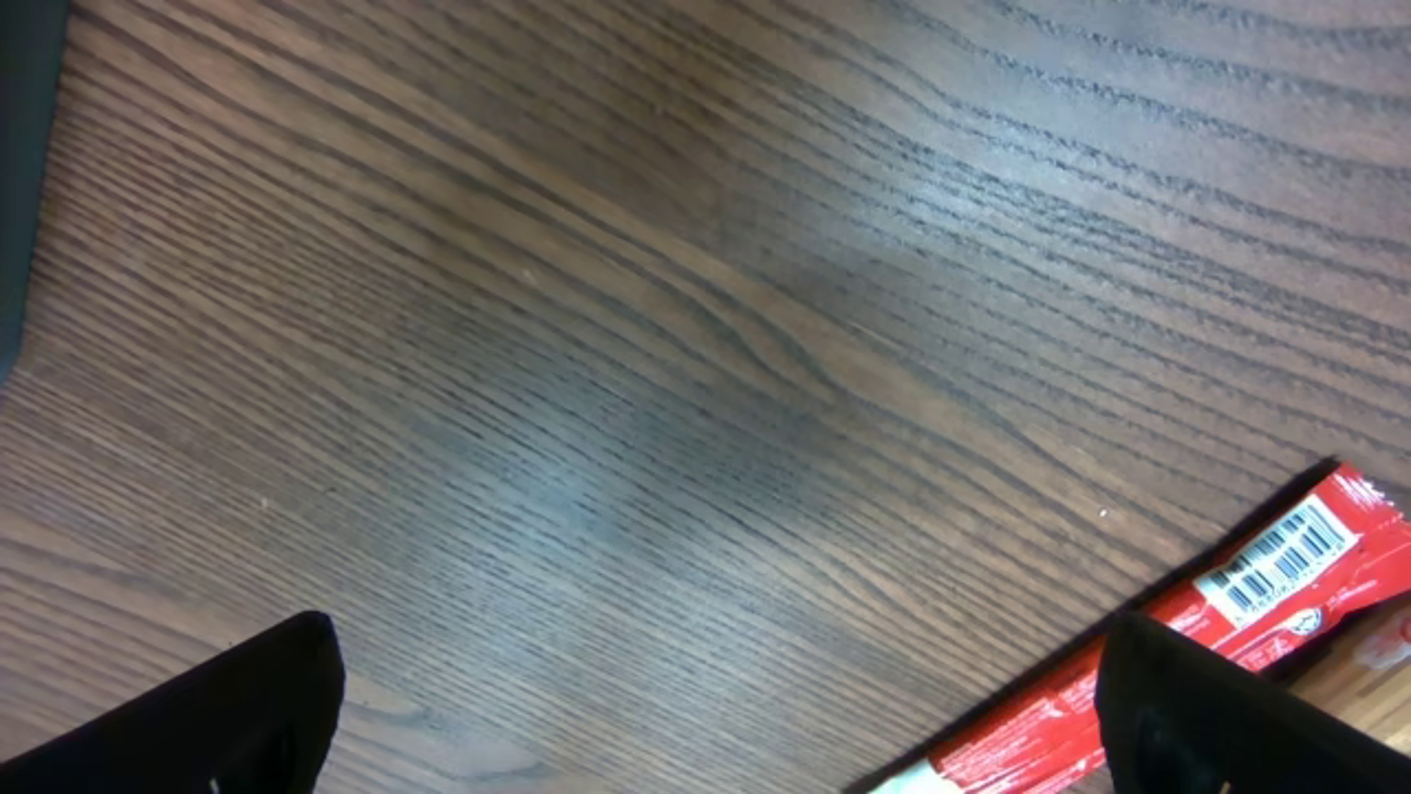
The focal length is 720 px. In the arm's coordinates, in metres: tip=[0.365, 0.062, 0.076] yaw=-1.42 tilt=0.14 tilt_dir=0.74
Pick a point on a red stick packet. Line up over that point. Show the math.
Red stick packet: at (1319, 565)
Spot straight below the gripper: (731, 424)
Error right in the picture ≈ 0.140 m
Error up in the picture ≈ -0.026 m
Picture right, in the arm's axes = (cos(yaw), sin(yaw)) = (cos(-1.42), sin(-1.42)) = (0.150, -0.989)
Picture up, in the arm's axes = (-sin(yaw), cos(yaw)) = (0.989, 0.150)
Move = error right × picture right + error up × picture up = 0.140 × (0.150, -0.989) + (-0.026) × (0.989, 0.150) = (-0.005, -0.142) m
Target = tip + move = (0.365, 0.062) + (-0.005, -0.142) = (0.360, -0.080) m
Distance to move = √((-0.005)² + (-0.142)²) = 0.142 m
Lined up to begin with (within 0.02 m)? 0.142 ≥ 0.02, so no
